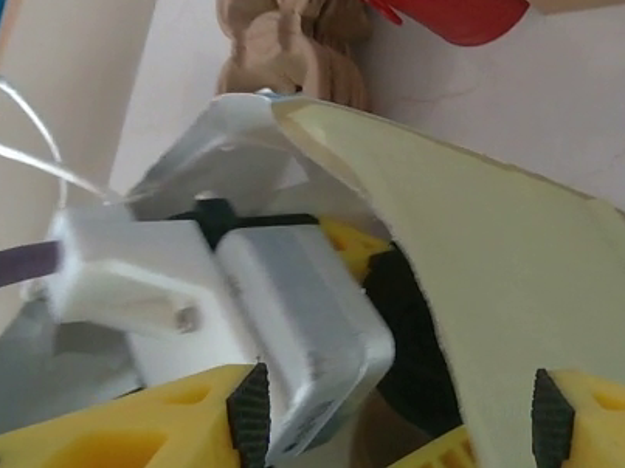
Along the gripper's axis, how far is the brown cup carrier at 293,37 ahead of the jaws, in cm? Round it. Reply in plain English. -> Along the tool axis, the brown cup carrier at 293,37 sits beyond the tool tip by 36 centimetres.
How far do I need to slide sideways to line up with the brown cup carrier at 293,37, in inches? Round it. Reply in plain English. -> The TCP must translate sideways to align with the brown cup carrier at 293,37, by 3 inches left.
